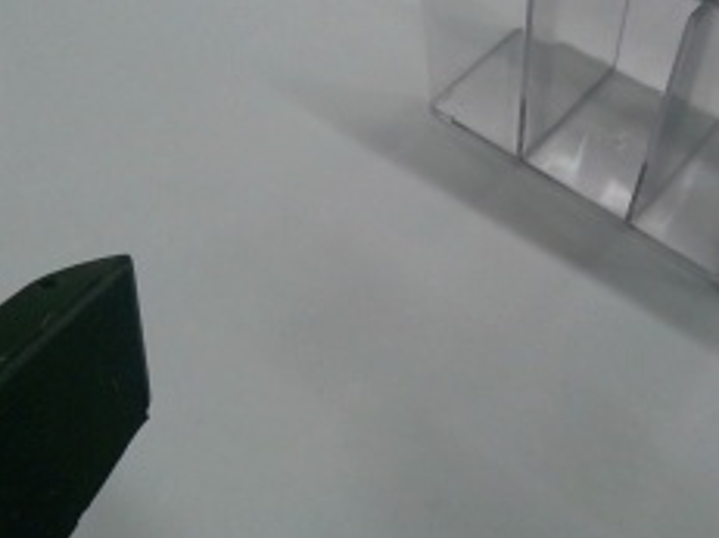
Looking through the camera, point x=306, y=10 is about 282 millimetres away.
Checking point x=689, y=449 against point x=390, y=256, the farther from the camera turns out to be point x=390, y=256.
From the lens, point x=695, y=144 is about 159 millimetres away.
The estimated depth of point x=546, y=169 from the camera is 213 millimetres.
